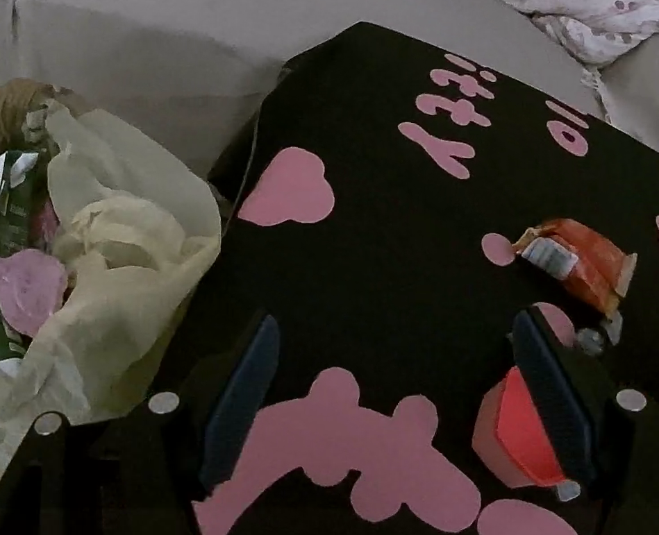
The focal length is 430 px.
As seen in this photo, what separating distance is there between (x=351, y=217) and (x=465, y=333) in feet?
0.328

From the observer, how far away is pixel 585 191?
343mm

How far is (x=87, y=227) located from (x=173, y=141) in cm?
42.0

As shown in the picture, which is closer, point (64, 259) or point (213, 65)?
point (64, 259)

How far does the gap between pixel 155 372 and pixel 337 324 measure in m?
0.099

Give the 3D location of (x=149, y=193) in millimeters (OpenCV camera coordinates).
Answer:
(-99, -37, 216)

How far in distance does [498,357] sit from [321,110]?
0.739ft

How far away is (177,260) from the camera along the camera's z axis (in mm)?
203

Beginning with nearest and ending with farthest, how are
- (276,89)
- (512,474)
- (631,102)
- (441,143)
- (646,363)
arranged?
(512,474), (646,363), (441,143), (276,89), (631,102)

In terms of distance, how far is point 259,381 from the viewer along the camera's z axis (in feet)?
0.346

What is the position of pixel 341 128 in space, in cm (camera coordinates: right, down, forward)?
(0.8, -10.6, 31.5)

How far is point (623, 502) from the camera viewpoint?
0.048 m

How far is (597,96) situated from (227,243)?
0.723 meters

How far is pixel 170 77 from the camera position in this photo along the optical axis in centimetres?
48.7

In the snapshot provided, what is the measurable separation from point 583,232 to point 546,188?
85 millimetres

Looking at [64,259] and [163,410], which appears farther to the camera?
[64,259]

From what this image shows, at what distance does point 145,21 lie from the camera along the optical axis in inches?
17.01

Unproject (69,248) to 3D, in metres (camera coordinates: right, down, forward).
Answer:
(-0.145, -0.006, 0.204)

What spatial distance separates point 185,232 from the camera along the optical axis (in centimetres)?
21.1

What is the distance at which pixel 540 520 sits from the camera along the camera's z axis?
0.574 ft

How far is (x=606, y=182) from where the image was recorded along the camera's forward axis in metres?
0.364

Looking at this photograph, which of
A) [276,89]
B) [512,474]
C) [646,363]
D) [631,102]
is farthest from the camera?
[631,102]

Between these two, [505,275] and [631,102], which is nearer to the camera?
[505,275]
